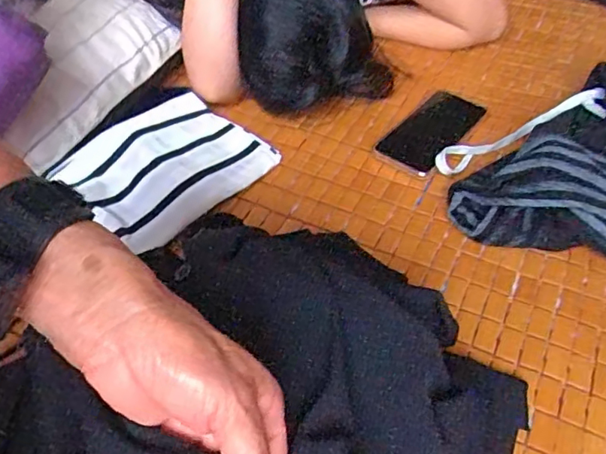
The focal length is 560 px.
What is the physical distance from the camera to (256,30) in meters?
0.695

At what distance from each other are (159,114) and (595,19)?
0.683 metres

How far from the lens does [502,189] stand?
1.854 ft

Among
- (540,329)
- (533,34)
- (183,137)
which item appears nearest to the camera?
(540,329)

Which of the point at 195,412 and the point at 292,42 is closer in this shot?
the point at 195,412

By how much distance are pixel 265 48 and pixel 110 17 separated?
0.205 m

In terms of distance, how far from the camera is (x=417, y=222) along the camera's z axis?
614mm

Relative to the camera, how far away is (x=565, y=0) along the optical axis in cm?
91.7

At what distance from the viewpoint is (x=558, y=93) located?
769 mm

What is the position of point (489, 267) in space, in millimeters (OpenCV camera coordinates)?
(190, 42, 572)

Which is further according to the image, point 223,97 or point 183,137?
point 223,97

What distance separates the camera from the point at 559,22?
0.884 meters

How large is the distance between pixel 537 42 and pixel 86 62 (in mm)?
658

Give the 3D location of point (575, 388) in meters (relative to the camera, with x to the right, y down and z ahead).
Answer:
(0.232, 0.137, 0.477)

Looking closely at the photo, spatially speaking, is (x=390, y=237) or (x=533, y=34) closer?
(x=390, y=237)

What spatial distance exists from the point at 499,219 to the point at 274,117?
32.4 centimetres

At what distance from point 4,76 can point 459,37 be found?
61.7cm

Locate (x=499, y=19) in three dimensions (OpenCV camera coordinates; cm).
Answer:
(29.1, -30.8, 83.2)

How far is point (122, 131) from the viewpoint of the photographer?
66.2 centimetres

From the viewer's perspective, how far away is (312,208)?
63.3cm

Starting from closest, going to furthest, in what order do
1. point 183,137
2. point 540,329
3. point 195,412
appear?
point 195,412
point 540,329
point 183,137

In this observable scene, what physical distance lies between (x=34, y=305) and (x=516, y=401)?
36.9 cm

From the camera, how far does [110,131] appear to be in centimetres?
65.6
